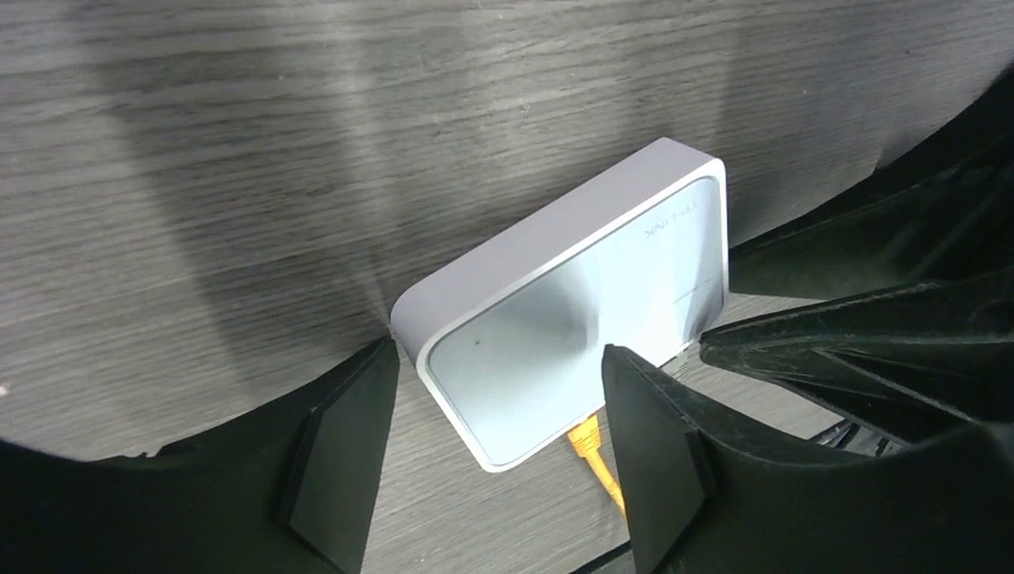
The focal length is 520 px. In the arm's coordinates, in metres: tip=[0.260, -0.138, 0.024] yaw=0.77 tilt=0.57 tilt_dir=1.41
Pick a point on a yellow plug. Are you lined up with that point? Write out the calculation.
Yellow plug: pixel (590, 435)
Spot straight below the gripper: (495, 351)
Offset right in the picture ≈ 0.051 m
Offset up in the picture ≈ -0.073 m
Picture right, in the arm's axes = (cos(yaw), sin(yaw)) = (cos(0.77), sin(0.77)) = (0.718, 0.696)
Picture up, in the arm's axes = (-sin(yaw), cos(yaw)) = (-0.696, 0.718)
Move = offset right × picture right + offset up × picture up = 0.051 × (0.718, 0.696) + (-0.073) × (-0.696, 0.718) = (0.087, -0.017) m
Target = tip + move = (0.260, -0.138) + (0.087, -0.017) = (0.347, -0.155) m
Distance to move = √(0.087² + (-0.017)²) = 0.089 m
Lined up (within 0.02 m)? 0.089 ≥ 0.02, so no
